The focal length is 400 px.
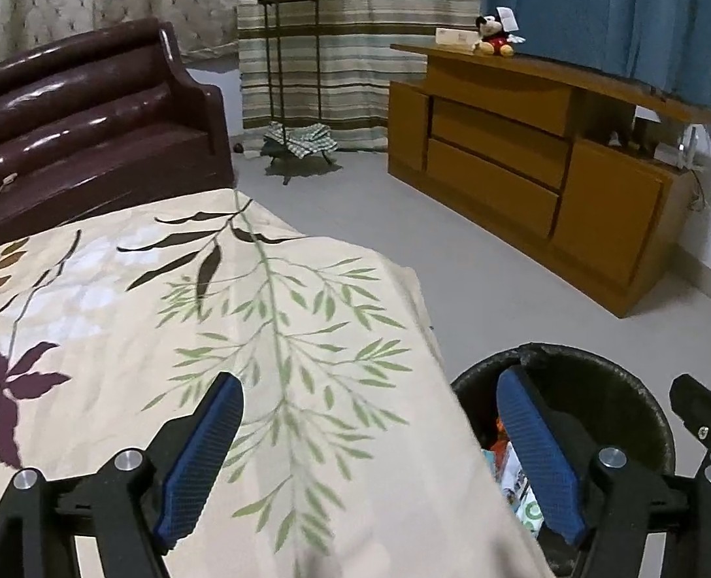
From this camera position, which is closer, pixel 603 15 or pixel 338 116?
pixel 603 15

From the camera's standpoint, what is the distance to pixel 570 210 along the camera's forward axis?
1.141 m

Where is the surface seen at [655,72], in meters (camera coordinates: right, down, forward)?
(1.114, -0.800, 1.019)

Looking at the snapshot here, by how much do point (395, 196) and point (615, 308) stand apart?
3.554ft

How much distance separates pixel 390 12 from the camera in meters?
1.746

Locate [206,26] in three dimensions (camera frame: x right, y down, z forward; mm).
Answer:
(-892, -1519, 1863)

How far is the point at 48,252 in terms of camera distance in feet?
1.309

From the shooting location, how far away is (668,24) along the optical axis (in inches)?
34.06

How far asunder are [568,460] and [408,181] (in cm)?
190.4

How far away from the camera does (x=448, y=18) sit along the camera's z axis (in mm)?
1736

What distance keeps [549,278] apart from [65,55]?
2.486 meters

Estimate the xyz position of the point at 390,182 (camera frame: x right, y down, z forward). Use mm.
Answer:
(171, -524, 1933)

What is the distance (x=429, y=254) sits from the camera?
142.4 centimetres

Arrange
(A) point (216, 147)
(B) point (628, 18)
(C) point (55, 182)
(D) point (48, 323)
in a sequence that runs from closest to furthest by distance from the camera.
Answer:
(D) point (48, 323), (B) point (628, 18), (C) point (55, 182), (A) point (216, 147)

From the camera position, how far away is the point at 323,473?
7.51 inches

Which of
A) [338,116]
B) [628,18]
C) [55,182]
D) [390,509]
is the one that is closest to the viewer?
[390,509]

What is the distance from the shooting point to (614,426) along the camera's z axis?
34.5cm

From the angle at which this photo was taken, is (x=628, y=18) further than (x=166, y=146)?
No

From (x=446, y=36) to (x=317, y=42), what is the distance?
2.310ft

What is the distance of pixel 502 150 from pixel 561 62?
1.960ft

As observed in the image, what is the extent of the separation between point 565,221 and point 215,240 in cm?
114.9

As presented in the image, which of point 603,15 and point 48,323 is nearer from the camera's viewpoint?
point 48,323

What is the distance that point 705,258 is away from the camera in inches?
45.11
